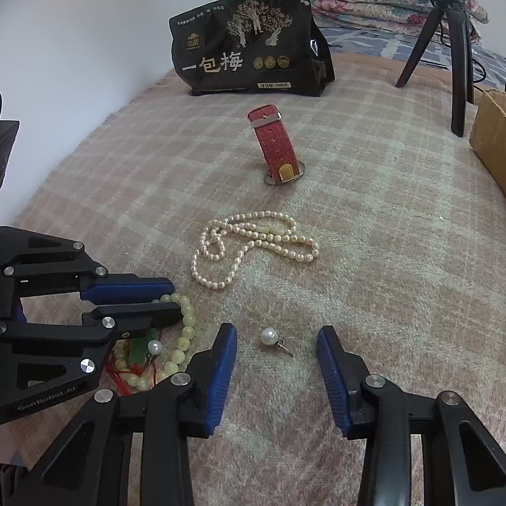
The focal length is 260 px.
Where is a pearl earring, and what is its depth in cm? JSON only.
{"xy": [271, 338], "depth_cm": 12.4}
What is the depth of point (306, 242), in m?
0.15
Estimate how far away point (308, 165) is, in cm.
19.5
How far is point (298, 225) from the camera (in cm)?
16.4
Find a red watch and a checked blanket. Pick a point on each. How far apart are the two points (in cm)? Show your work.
Red watch: pixel (273, 149), depth: about 15.1 cm
Checked blanket: pixel (398, 264), depth: about 13.7 cm
Offset in the image plane: about 10.0 cm
Depth offset = 15.1 - 13.7 = 1.4 cm
Straight-line distance = sqrt(offset in the image plane^2 + depth offset^2) = sqrt(10.0^2 + 1.4^2) = 10.1 cm
